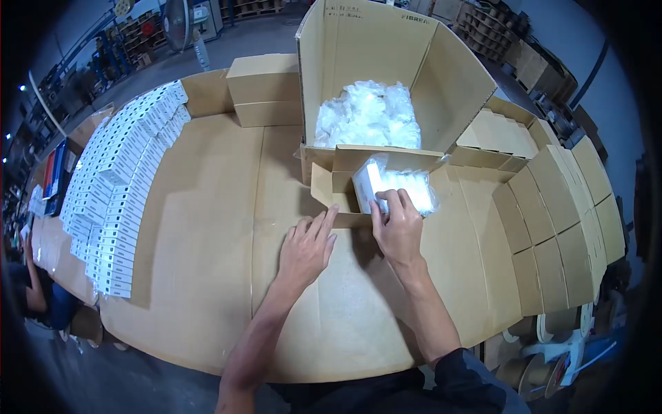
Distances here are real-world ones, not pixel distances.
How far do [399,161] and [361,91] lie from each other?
25.8 centimetres

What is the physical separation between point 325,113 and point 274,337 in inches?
23.44

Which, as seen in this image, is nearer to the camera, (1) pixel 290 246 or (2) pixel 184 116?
(1) pixel 290 246

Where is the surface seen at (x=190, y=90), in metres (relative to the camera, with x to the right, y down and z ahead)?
(-0.465, -0.404, 0.540)

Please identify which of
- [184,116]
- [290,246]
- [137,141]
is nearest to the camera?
[290,246]

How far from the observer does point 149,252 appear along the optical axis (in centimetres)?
42.2

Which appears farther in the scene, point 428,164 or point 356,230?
point 356,230

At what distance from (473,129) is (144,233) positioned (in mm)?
1025

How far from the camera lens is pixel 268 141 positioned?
1.885ft

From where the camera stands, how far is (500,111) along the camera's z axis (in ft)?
1.88

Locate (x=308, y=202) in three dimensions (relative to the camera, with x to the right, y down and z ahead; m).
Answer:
(-0.042, -0.012, 0.508)

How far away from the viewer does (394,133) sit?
549 millimetres

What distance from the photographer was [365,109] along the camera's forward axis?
1.724ft

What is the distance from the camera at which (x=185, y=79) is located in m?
0.51

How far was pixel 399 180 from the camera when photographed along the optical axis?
441mm

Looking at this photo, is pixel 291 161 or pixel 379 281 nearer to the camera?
pixel 379 281

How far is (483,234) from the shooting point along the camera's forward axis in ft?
1.62

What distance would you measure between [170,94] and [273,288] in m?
0.64

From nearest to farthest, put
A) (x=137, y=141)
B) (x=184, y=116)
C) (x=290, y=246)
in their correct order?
(x=290, y=246), (x=137, y=141), (x=184, y=116)

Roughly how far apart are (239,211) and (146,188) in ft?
1.14

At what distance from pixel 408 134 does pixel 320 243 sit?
369 millimetres

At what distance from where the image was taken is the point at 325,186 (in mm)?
401

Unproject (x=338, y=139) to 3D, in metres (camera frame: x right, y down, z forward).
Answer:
(0.034, -0.180, 0.542)
